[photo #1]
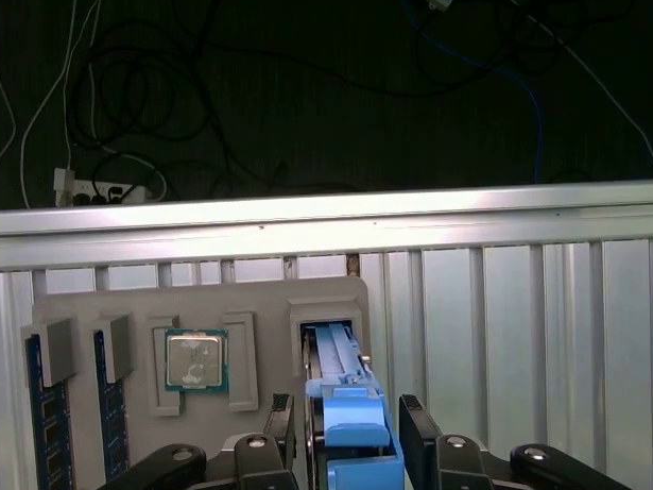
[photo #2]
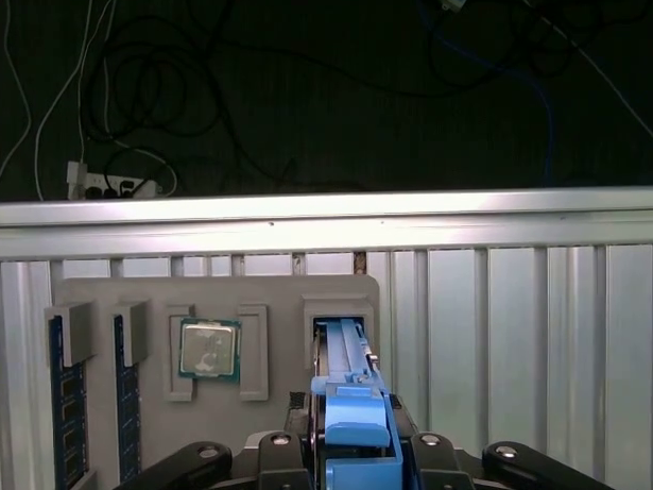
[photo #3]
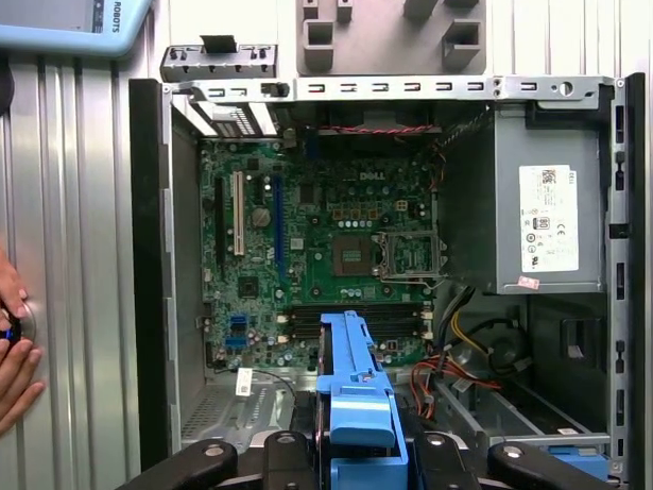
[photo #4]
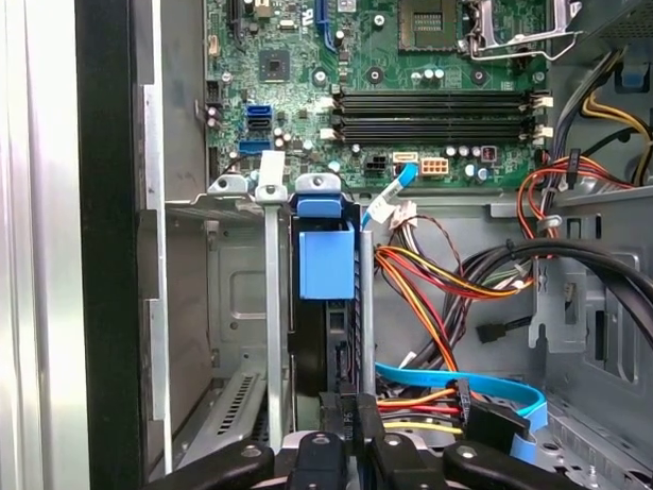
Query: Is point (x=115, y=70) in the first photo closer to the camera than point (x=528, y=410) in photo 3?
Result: nope
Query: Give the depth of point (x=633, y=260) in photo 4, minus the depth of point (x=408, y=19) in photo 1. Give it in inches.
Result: -34.2 inches
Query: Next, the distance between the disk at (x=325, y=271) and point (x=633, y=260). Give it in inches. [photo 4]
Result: around 6.9 inches
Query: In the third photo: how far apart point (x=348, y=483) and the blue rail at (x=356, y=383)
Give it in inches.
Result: around 1.4 inches
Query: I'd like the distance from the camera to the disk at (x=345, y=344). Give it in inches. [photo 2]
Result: around 7.7 inches
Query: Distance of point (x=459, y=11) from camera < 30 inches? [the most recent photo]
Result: yep
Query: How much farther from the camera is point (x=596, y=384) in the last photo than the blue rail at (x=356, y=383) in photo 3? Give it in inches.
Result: 4.6 inches
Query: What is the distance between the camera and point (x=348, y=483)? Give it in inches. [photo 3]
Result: around 4.3 inches
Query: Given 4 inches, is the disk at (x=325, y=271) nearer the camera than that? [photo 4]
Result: nope
